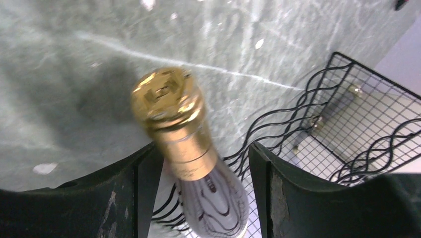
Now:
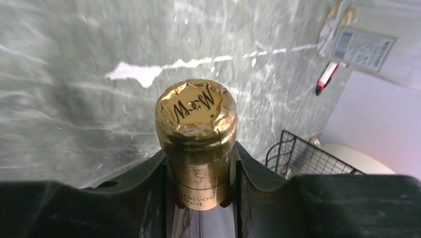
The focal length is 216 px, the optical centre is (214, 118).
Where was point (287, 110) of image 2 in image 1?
[354, 22]
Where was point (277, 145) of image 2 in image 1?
[321, 73]
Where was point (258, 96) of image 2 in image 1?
out of view
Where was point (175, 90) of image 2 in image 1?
moved
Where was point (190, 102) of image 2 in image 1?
moved
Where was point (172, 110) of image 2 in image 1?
moved
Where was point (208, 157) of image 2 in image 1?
moved
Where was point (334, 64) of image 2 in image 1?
out of view
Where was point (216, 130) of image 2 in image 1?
moved
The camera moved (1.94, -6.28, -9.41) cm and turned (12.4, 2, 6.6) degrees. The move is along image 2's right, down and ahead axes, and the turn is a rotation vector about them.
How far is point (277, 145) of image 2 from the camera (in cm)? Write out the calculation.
Match in image 1: (321, 73)
Lens distortion: small
With the camera's turn undone = (321, 73) rotated by (-12.4, -2, -6.6) degrees = (306, 110)
Disparity in y = 110 - 145 = -35 px
Pixels from centre = 110 - 118 = -8 px
Depth = (focal length * move down - pixels from centre * move ahead) / disparity = (216 * (-6.28) - (-8) * (-9.41)) / (-35) = (-1356.48 - 75.28) / (-35) = -1431.76 / (-35) = 40.9 cm
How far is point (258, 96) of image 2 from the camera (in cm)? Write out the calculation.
Match in image 1: out of view, so can't triangulate
Depth by eye ≈ 27.5 cm
